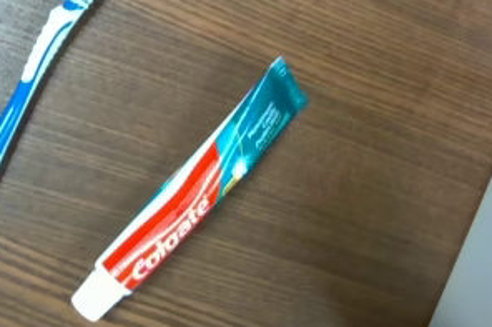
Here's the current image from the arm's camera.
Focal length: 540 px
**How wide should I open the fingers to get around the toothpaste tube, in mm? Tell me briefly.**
Something like 23 mm.

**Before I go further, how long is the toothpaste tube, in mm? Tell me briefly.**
About 143 mm, I think.

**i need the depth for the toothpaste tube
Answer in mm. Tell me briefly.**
Maybe 237 mm.

